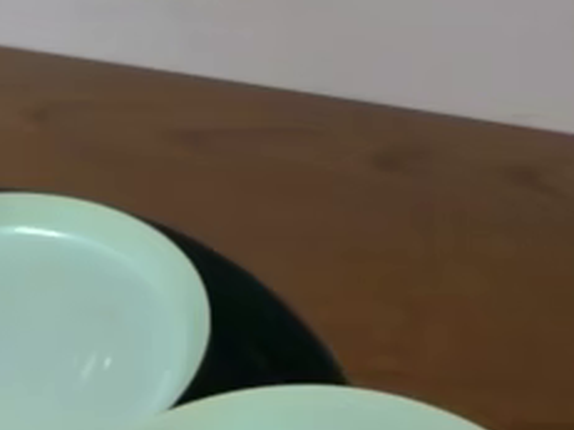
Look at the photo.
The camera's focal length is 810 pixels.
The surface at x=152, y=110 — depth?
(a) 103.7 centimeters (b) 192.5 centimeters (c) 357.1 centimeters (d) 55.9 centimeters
(d)
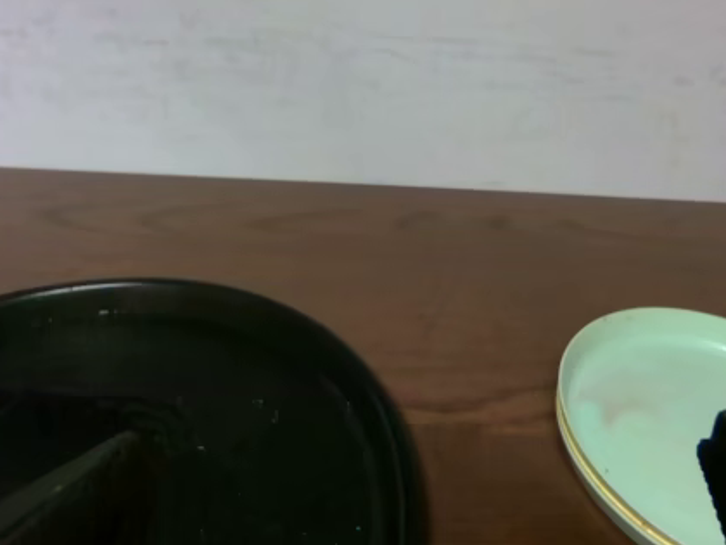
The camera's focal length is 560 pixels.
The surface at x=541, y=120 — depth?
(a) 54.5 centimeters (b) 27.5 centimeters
(a)
